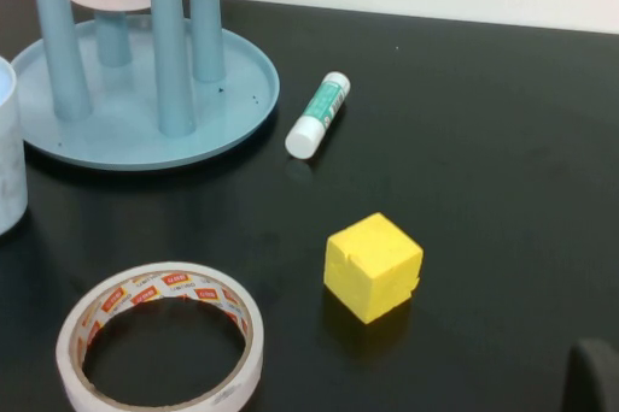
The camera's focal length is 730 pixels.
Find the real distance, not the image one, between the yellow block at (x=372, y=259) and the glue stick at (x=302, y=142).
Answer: 0.153 m
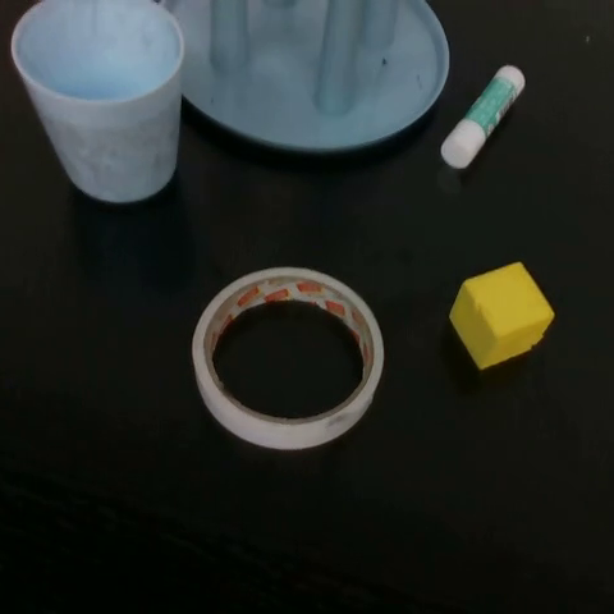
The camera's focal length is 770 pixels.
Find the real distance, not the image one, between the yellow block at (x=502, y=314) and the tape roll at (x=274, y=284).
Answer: 0.127 m
